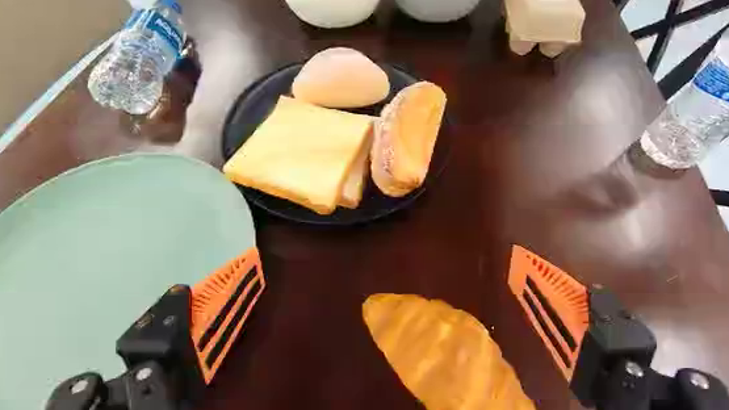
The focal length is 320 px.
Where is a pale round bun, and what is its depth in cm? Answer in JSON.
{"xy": [340, 79], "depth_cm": 35.4}
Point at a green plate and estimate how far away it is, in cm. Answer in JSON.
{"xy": [78, 287], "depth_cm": 25.9}
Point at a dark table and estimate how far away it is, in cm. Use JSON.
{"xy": [531, 168], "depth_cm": 35.2}
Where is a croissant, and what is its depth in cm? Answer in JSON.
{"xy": [455, 373], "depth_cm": 20.1}
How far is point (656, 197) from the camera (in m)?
0.333
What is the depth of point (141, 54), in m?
0.361
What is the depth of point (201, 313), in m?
0.126
